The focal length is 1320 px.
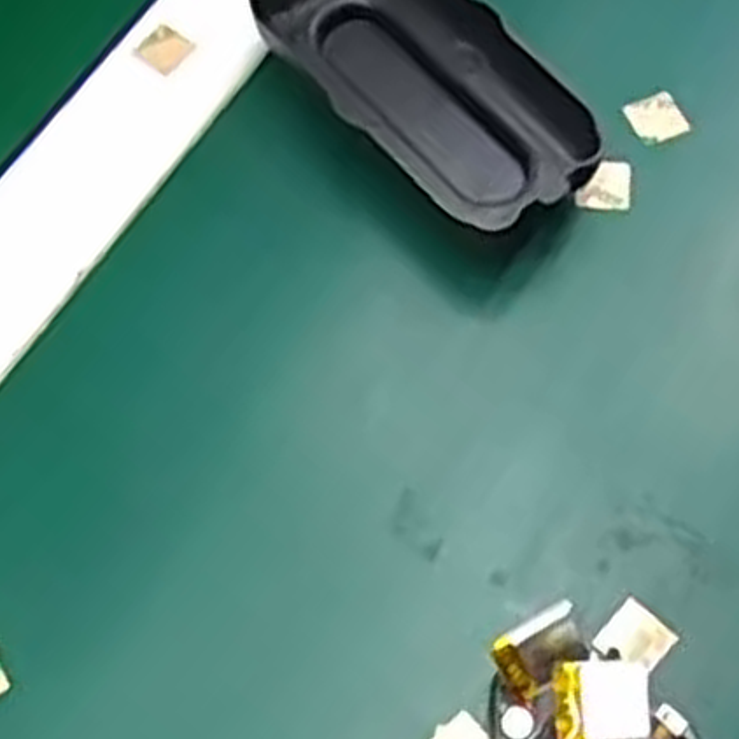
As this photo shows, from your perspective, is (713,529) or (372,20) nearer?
(713,529)

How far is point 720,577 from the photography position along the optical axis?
0.329 m

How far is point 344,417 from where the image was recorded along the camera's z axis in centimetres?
35.3

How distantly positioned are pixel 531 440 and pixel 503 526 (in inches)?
0.99

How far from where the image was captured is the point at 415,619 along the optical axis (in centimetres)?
32.9

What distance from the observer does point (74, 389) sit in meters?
0.364

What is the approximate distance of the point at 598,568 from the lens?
331 millimetres

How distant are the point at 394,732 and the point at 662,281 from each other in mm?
143

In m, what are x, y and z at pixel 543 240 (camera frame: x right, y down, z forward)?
(0.049, -0.036, 0.371)

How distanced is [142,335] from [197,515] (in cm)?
5.6

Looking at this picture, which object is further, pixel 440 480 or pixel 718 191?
pixel 718 191

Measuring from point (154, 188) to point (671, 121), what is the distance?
153 mm

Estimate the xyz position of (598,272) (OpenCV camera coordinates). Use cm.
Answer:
(6.4, -2.7, 36.7)

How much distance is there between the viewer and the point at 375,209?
0.380 meters

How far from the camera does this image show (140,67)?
402 mm

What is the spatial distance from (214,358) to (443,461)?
70mm

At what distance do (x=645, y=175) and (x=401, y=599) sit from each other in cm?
14.3

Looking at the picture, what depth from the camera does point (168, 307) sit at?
37.2 centimetres

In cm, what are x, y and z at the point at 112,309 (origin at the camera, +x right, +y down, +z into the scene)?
(-7.2, -1.7, 37.2)

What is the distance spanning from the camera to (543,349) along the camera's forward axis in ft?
1.177
